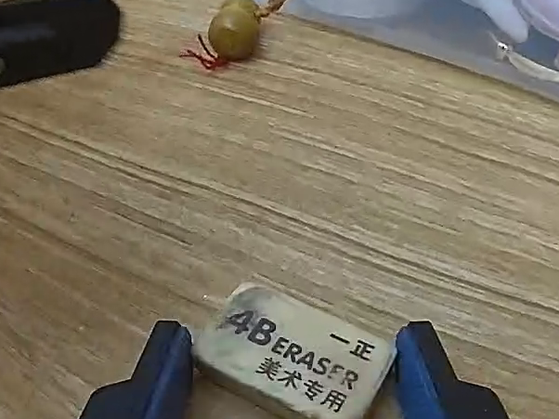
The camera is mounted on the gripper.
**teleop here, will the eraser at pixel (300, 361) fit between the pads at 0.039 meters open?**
yes

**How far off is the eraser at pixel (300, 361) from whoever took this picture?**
~117 millimeters

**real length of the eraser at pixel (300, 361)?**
~39 millimeters

